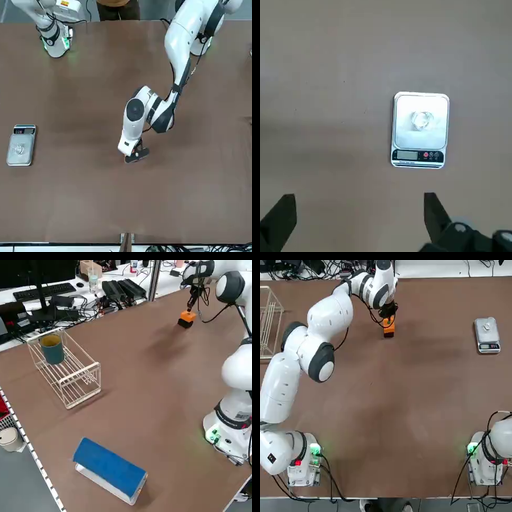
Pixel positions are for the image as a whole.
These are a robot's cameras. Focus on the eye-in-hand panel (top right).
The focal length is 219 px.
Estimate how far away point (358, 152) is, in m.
0.61
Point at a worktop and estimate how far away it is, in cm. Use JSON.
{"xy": [334, 167], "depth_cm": 61.0}
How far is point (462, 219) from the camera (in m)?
0.62
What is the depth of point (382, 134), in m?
0.60
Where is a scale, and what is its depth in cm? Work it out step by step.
Pixel: (420, 143)
Opposite edges: (418, 167), (421, 92)
Span in pixels = √((421 − 418)² + (167 − 92)²) = 75 px
Actual span ≈ 20.2 cm
Distance = focal length × actual span ÷ span in pixels = 219 × 20.2 ÷ 75 = 59.0 cm
